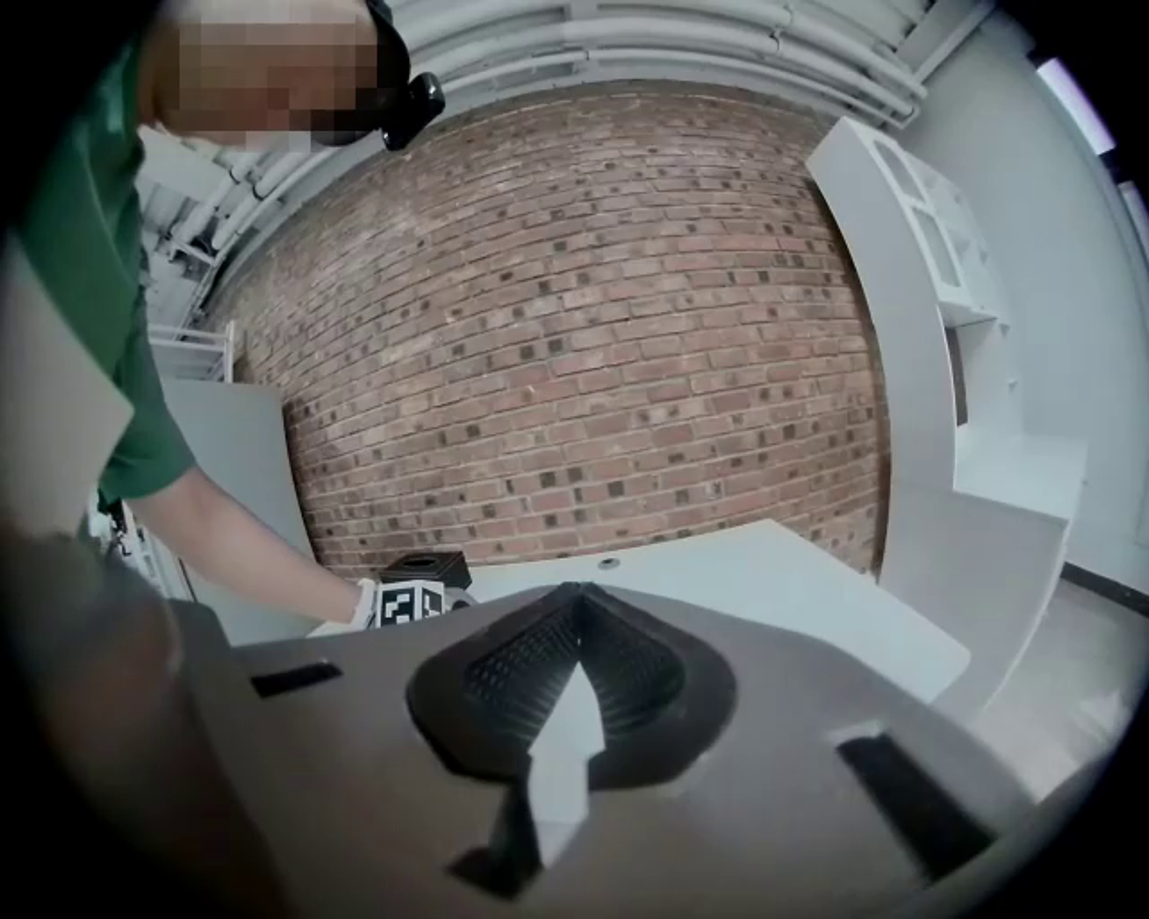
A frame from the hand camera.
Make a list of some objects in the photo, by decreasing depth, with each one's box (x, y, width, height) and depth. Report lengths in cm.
1. black box: [377, 551, 95, 40], 59.9 cm
2. black and white marker cube: [368, 580, 79, 48], 27.5 cm

